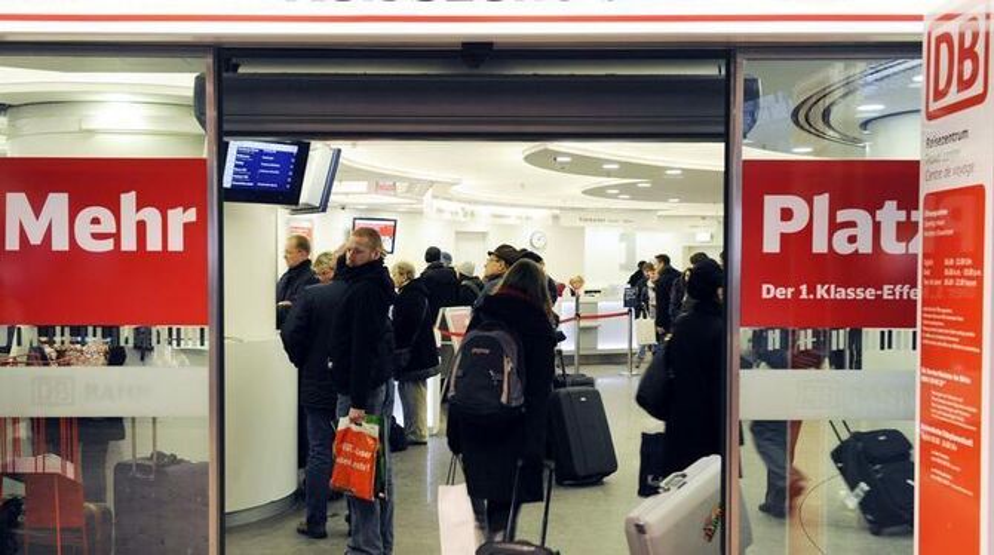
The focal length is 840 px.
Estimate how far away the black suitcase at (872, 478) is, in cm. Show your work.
Opposite edges: (874, 429), (874, 534)
True span ≈ 32.6 cm
Apparent span = 534 - 429 = 105 px
Distance = focal length * true span / apparent span = 840 * 32.6 / 105 = 260.8 cm
